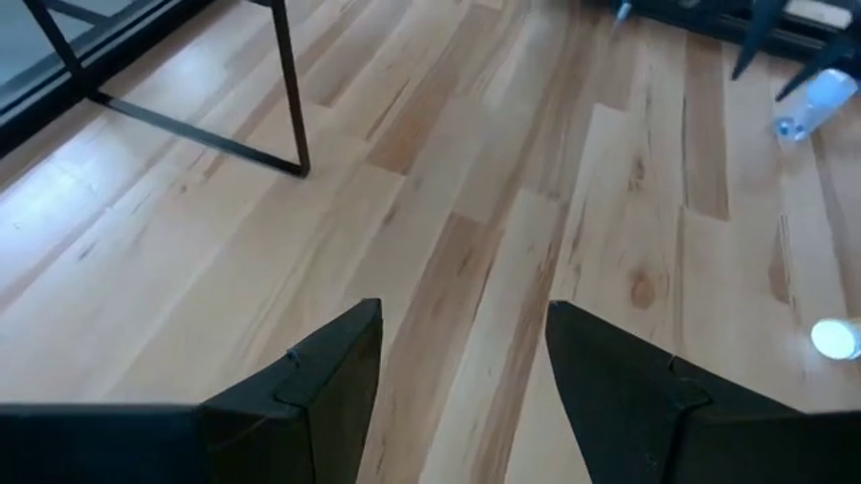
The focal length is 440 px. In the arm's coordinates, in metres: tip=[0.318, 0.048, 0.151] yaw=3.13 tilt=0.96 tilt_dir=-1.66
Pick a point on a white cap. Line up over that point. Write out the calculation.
White cap: at (836, 335)
Going straight down, the gripper lands at: (421, 446)
Error right in the image ≈ 0.298 m
Error up in the image ≈ 0.077 m
Image right, in the arm's axes = (cos(yaw), sin(yaw)) = (cos(3.13), sin(3.13)) = (-1.000, 0.012)
Image up, in the arm's axes = (-sin(yaw), cos(yaw)) = (-0.012, -1.000)
Move = error right * image right + error up * image up = 0.298 * (-1.000, 0.012) + 0.077 * (-0.012, -1.000) = (-0.299, -0.073) m
Goal = tip + move = (0.318, 0.048) + (-0.299, -0.073) = (0.019, -0.025) m
Distance to move = sqrt((-0.299)^2 + (-0.073)^2) = 0.308 m
Lined up before moving (within 0.02 m)? 0.308 >= 0.02, so no
